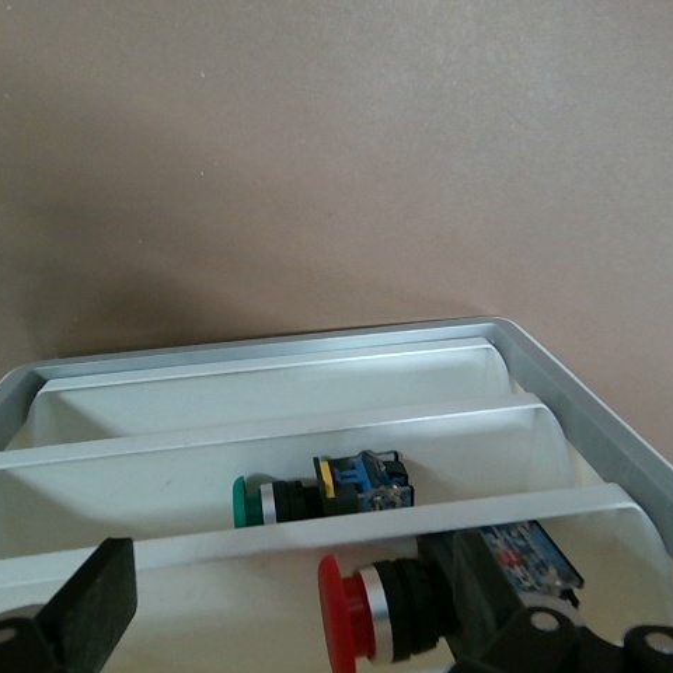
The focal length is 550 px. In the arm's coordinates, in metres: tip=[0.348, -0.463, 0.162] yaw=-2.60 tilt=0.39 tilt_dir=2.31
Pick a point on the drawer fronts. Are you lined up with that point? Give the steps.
Drawer fronts: at (299, 533)
Going straight down, the gripper lands at: (289, 319)
Offset right in the picture ≈ 0.000 m
Offset up in the picture ≈ -0.009 m
Picture right, in the arm's axes = (cos(yaw), sin(yaw)) = (cos(-2.60), sin(-2.60)) = (-0.857, -0.516)
Picture up, in the arm's axes = (-sin(yaw), cos(yaw)) = (0.516, -0.857)
Move = offset right * picture right + offset up * picture up = 0.000 * (-0.857, -0.516) + (-0.009) * (0.516, -0.857) = (-0.005, 0.008) m
Goal = tip + move = (0.348, -0.463) + (-0.005, 0.008) = (0.343, -0.455) m
Length of the move = sqrt((-0.005)^2 + 0.008^2) = 0.009 m
Lined up (within 0.02 m)? 0.009 < 0.02, so yes
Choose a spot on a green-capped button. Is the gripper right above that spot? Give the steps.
Green-capped button: at (279, 499)
Going straight down, the gripper lands at: (289, 319)
Offset right in the picture ≈ -0.008 m
Offset up in the picture ≈ -0.029 m
Picture right, in the arm's axes = (cos(yaw), sin(yaw)) = (cos(-2.60), sin(-2.60)) = (-0.857, -0.516)
Picture up, in the arm's axes = (-sin(yaw), cos(yaw)) = (0.516, -0.857)
Move = offset right * picture right + offset up * picture up = -0.008 * (-0.857, -0.516) + (-0.029) * (0.516, -0.857) = (-0.008, 0.029) m
Goal = tip + move = (0.348, -0.463) + (-0.008, 0.029) = (0.340, -0.434) m
Length of the move = sqrt((-0.008)^2 + 0.029^2) = 0.030 m
Lined up (within 0.02 m)? 0.030 >= 0.02, so no
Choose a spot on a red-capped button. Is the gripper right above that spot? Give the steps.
Red-capped button: at (365, 609)
Going straight down, the gripper lands at: (289, 319)
Offset right in the picture ≈ 0.018 m
Offset up in the picture ≈ -0.017 m
Picture right, in the arm's axes = (cos(yaw), sin(yaw)) = (cos(-2.60), sin(-2.60)) = (-0.857, -0.516)
Picture up, in the arm's axes = (-sin(yaw), cos(yaw)) = (0.516, -0.857)
Move = offset right * picture right + offset up * picture up = 0.018 * (-0.857, -0.516) + (-0.017) * (0.516, -0.857) = (-0.024, 0.005) m
Goal = tip + move = (0.348, -0.463) + (-0.024, 0.005) = (0.324, -0.458) m
Length of the move = sqrt((-0.024)^2 + 0.005^2) = 0.025 m
Lined up (within 0.02 m)? 0.025 >= 0.02, so no
